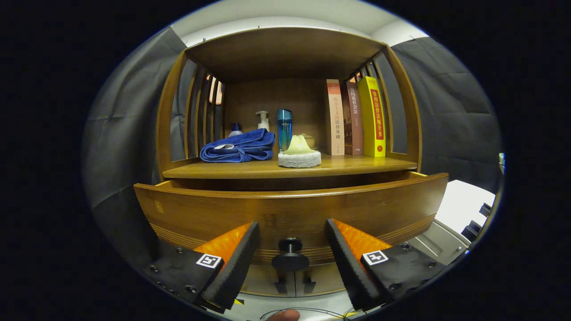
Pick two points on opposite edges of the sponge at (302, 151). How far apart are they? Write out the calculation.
Physical size ≈ 7.3 cm
Endpoints: (281, 151), (319, 151)
Apparent size = 319 - 281 = 38 px
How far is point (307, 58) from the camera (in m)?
0.39
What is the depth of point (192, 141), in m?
0.38
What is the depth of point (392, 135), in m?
0.34
